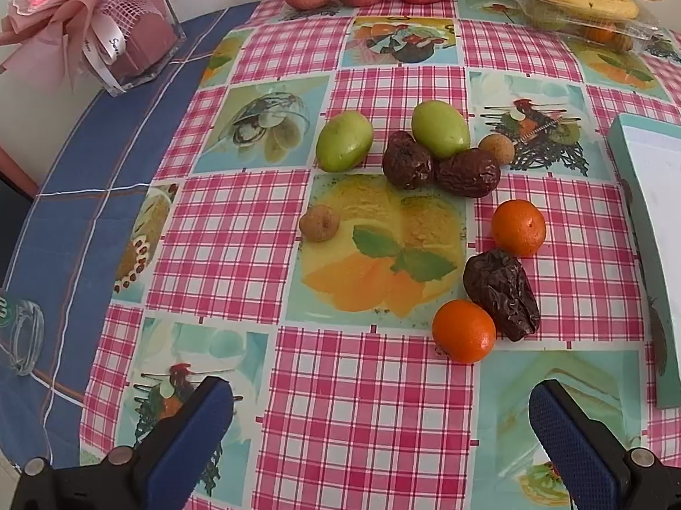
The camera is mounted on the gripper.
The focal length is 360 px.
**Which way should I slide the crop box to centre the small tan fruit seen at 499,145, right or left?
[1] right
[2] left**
1

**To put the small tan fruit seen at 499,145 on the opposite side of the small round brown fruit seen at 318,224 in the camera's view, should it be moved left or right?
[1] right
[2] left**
2

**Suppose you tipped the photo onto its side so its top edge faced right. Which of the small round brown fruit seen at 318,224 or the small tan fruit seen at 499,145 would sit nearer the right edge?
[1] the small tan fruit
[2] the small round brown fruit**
1

